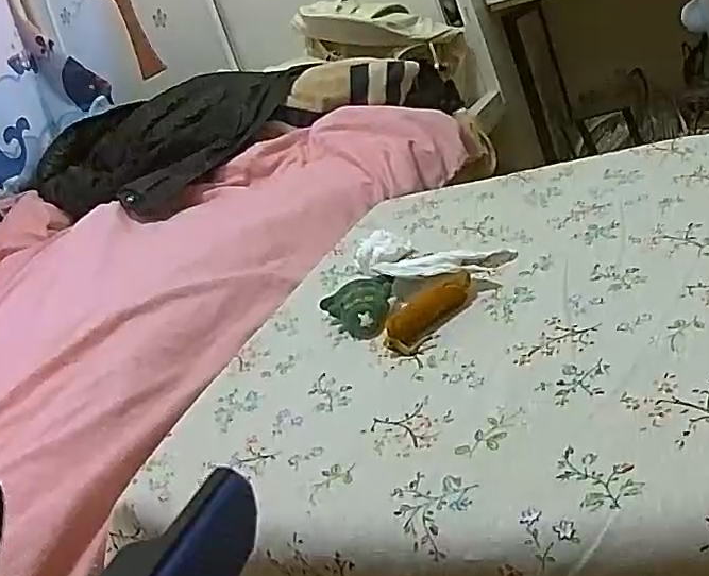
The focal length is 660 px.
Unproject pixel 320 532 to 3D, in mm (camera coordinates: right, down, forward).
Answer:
(-21, 123, 317)

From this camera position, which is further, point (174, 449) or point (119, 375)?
point (119, 375)

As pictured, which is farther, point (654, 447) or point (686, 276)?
point (686, 276)

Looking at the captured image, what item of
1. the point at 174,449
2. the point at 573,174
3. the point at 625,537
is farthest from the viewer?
the point at 573,174

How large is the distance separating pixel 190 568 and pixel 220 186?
0.903 metres

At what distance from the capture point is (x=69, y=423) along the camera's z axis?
0.469 m

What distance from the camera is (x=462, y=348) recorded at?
0.423 metres

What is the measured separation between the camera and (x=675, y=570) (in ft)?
0.735

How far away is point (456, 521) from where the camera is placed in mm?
280

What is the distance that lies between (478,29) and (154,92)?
964mm

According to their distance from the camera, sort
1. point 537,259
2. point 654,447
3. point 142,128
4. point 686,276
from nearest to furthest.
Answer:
point 654,447 → point 686,276 → point 537,259 → point 142,128

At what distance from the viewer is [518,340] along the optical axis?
403mm

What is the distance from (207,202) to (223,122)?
9.24 inches

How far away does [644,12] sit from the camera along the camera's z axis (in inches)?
64.34

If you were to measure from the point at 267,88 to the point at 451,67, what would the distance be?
0.439 m

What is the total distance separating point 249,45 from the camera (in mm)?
1613

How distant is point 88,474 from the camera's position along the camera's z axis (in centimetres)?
43.0

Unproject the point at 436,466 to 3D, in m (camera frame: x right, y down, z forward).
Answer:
(0.040, 0.091, 0.324)

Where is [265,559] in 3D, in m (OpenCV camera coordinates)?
(-0.055, 0.147, 0.339)

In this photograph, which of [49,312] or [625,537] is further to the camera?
[49,312]

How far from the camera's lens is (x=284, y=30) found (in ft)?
5.101

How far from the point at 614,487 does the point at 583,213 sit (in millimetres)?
338

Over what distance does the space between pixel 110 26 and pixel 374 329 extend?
1669 millimetres
